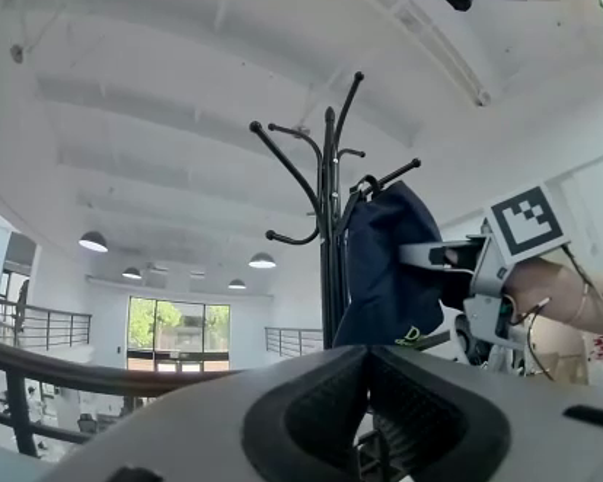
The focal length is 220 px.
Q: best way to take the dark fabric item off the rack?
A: Lift it up and off the hook
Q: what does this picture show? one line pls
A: A gripper's view of a dark navy fabric item on a black coat rack, with a second gripper at the item from the right.
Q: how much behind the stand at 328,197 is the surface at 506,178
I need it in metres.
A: ~1.17 metres.
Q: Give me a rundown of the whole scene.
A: A black coat rack with curved hooks stands in a bright, white-walled space, with a dark navy fabric item hanging on it. Another gripper with a black-and-white square marker reaches in from the right, with an arm behind it. Railings, dome-shaped ceiling lamps and a large window with greenery outside are visible in the background.
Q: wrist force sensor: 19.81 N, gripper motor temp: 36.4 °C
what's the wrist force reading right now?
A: The wrist force sensor reads 19.81 N.
